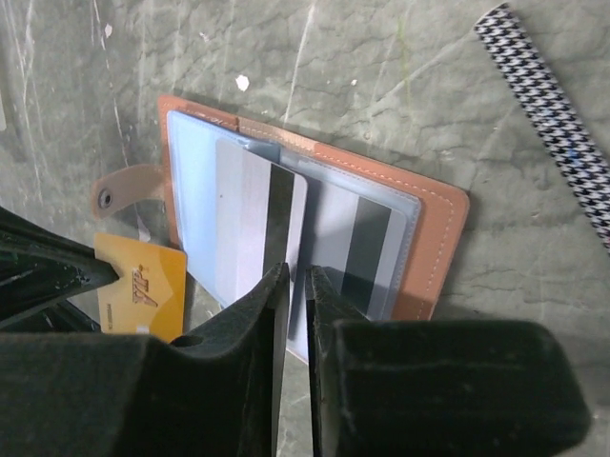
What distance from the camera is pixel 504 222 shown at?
111 millimetres

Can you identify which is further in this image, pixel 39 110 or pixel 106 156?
pixel 39 110

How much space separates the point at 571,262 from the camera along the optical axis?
0.10 m

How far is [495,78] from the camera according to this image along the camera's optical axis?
0.10 metres

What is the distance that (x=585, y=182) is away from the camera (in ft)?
0.29

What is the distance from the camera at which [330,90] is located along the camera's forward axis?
0.440 feet

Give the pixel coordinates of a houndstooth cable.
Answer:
[543, 104]

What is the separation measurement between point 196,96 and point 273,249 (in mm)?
85

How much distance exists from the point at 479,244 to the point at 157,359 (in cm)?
10.7

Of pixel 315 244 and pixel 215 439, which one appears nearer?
pixel 215 439

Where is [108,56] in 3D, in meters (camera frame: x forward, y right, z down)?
(0.219, -0.121, -0.100)

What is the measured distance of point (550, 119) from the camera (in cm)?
8.9

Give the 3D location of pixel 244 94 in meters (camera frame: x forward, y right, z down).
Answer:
(0.161, -0.029, -0.056)

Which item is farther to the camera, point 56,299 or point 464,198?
point 56,299

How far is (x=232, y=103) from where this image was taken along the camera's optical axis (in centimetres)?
16.7

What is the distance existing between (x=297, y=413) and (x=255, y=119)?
15.8 centimetres

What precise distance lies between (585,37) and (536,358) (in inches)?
3.59

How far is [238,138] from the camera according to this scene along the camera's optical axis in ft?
0.51
